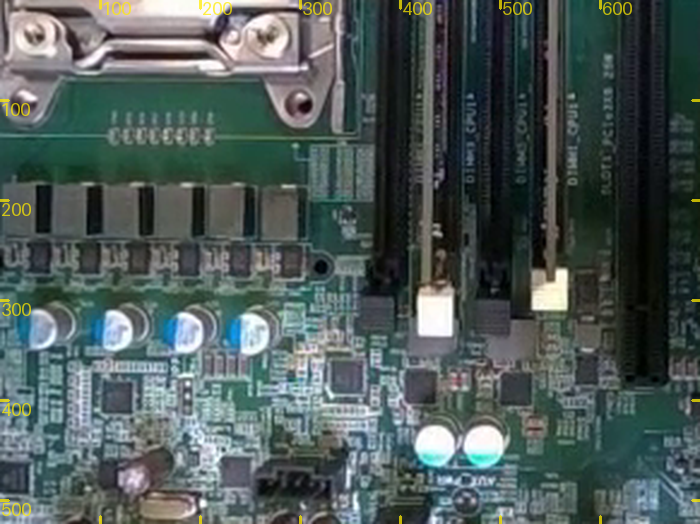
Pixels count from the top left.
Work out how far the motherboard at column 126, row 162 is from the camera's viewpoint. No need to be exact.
198 mm, roughly.
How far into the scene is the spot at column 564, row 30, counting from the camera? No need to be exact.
178 mm.
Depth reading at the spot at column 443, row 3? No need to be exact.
The camera is 180 mm from the spot at column 443, row 3.
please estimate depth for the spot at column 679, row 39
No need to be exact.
Around 175 mm.
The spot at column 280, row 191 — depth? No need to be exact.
The camera is 188 mm from the spot at column 280, row 191.
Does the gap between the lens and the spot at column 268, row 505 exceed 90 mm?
yes
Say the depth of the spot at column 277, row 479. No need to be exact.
Somewhere near 189 mm.
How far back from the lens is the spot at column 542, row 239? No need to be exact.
Roughly 173 mm from the viewpoint.
